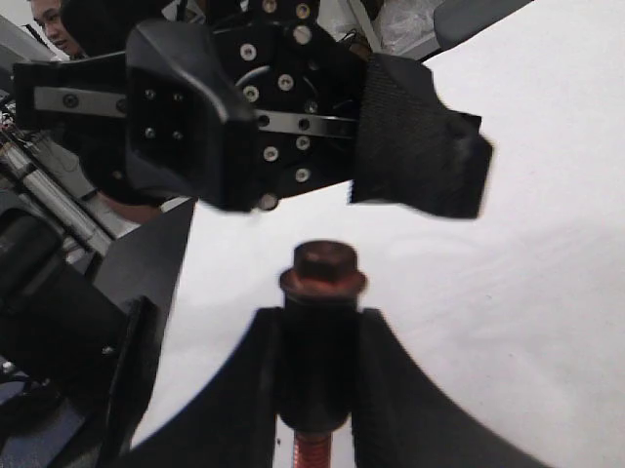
Between the spot at pixel column 363, row 447 and the spot at pixel column 494, row 265, the one that comes first in depth is the spot at pixel column 363, row 447.
The estimated depth of the spot at pixel column 255, row 287 from the camera is 43.1cm.
Relative to the camera, the spot at pixel column 389, row 222 sits at a depth of 40.4cm.
